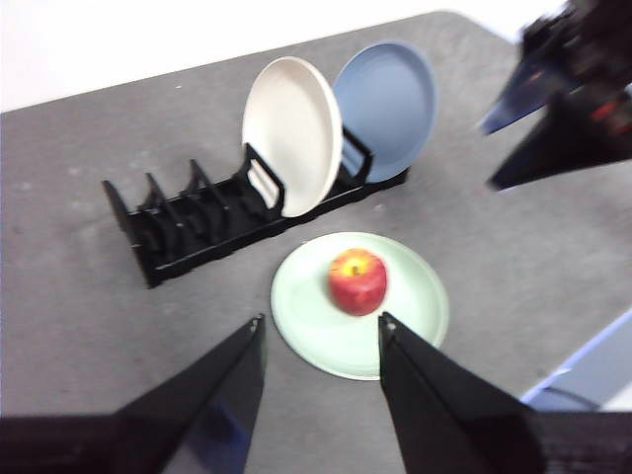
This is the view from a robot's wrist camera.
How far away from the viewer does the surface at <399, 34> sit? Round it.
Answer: 102 centimeters
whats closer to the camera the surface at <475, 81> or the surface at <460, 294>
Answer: The surface at <460, 294>
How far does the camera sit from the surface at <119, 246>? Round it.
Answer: 57 centimeters
